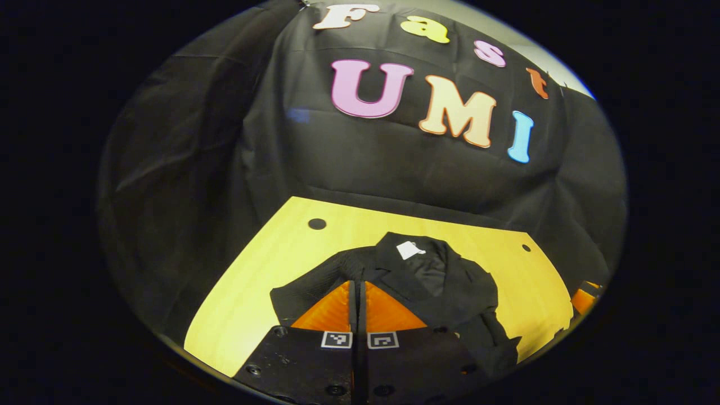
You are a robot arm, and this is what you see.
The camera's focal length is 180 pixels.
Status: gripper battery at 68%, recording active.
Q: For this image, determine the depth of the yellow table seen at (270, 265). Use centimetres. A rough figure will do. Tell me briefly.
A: 31 centimeters from the camera.
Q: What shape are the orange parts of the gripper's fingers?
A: Each orange part looks roughly triangular.
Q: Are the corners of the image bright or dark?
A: Dark, nearly black
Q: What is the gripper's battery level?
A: 68%
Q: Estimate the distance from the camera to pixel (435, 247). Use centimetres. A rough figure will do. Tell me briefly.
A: Close to 45 centimeters.
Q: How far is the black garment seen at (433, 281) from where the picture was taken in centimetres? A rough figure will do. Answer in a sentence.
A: That's 34 centimeters.
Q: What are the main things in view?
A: Table, dark garment, gripper, cloth backdrop, colorful letters
